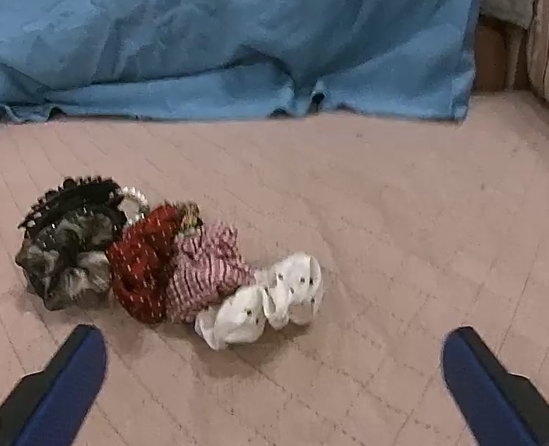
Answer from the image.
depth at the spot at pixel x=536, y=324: 28.4 cm
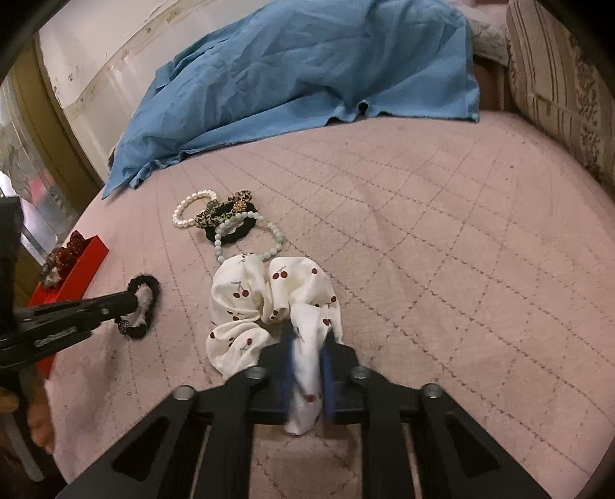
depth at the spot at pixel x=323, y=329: 10.8 cm
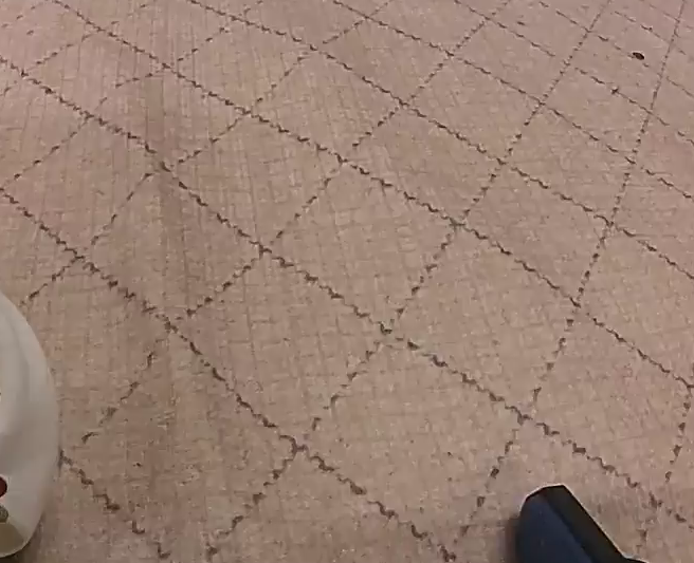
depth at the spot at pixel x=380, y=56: 20.2 cm
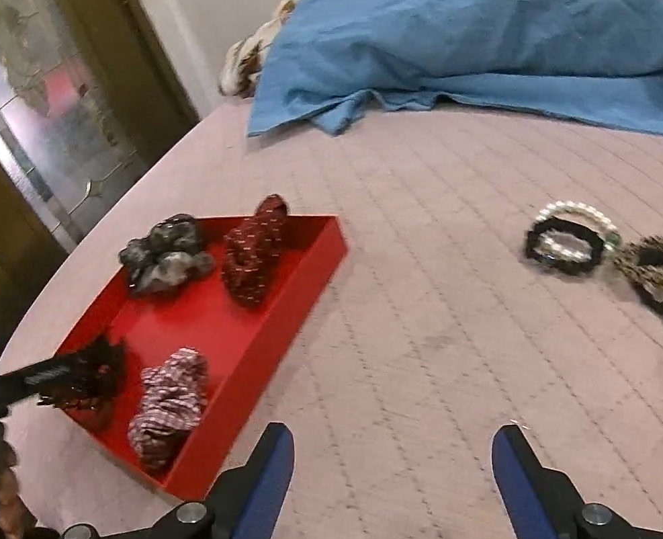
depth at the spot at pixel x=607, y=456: 15.6 cm
